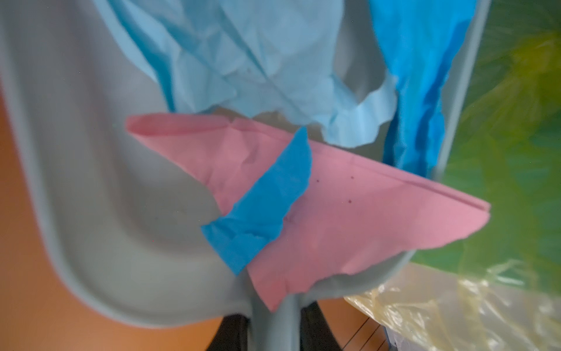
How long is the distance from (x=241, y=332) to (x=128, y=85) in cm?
7.9

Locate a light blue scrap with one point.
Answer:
(258, 60)

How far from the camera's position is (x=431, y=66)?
0.055 m

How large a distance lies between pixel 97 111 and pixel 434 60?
97 mm

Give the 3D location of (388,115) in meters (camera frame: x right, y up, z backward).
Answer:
(0.035, 0.016, -0.061)

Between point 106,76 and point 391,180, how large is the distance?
0.295 ft

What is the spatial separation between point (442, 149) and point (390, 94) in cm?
2.3

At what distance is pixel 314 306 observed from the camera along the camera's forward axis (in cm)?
7.0

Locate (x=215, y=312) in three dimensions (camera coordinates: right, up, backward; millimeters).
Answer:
(-19, -44, -65)

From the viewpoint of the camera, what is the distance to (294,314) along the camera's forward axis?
72mm

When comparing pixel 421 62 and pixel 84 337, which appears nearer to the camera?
pixel 421 62

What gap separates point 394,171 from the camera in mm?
62

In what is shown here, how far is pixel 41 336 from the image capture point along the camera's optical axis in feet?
0.747

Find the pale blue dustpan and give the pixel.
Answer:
(91, 182)

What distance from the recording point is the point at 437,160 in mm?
62

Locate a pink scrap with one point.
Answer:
(349, 213)

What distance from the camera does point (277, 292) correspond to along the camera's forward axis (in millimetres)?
69

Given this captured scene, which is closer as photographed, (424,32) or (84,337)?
(424,32)

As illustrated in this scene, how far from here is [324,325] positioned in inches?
2.50
